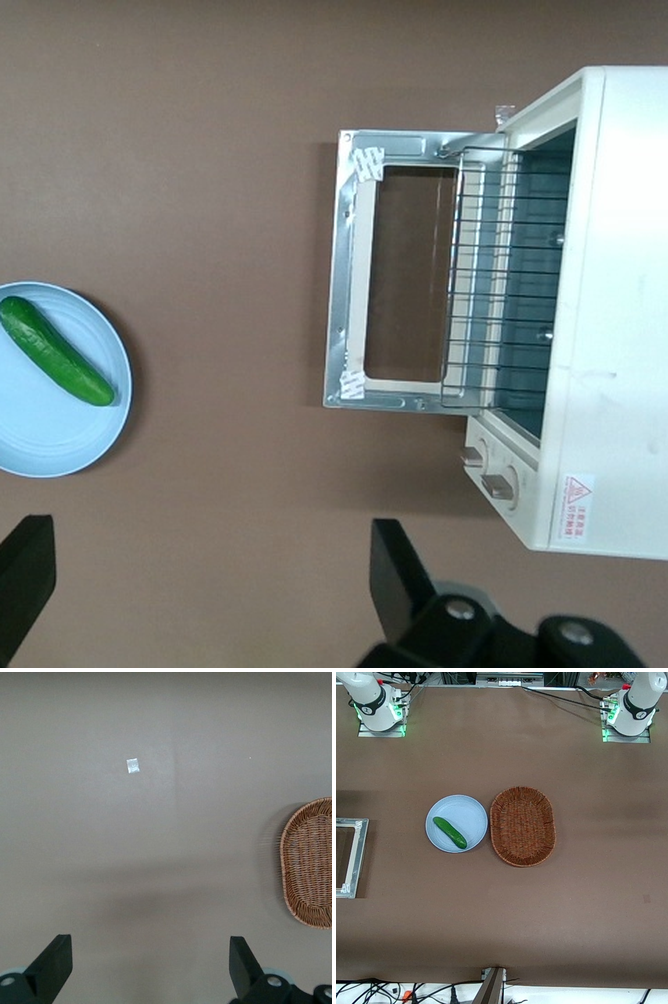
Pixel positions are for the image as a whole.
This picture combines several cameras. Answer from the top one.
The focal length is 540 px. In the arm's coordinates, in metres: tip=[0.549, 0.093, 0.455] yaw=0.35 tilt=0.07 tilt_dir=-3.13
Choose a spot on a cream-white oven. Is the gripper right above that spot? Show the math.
Cream-white oven: pixel (627, 278)
Where the gripper would land: (276, 338)
Offset right in the picture ≈ 0.257 m
Offset up in the picture ≈ 0.064 m
Picture right, in the arm's axes = (cos(yaw), sin(yaw)) = (cos(0.35), sin(0.35)) = (0.939, 0.343)
Picture up, in the arm's axes = (-sin(yaw), cos(yaw)) = (-0.343, 0.939)
Move = offset right * picture right + offset up * picture up = 0.257 * (0.939, 0.343) + 0.064 * (-0.343, 0.939) = (0.219, 0.148) m
Goal = tip + move = (0.549, 0.093) + (0.219, 0.148) = (0.768, 0.241) m
Distance to move = sqrt(0.219^2 + 0.148^2) = 0.264 m
Lined up (within 0.02 m)? 0.264 >= 0.02, so no
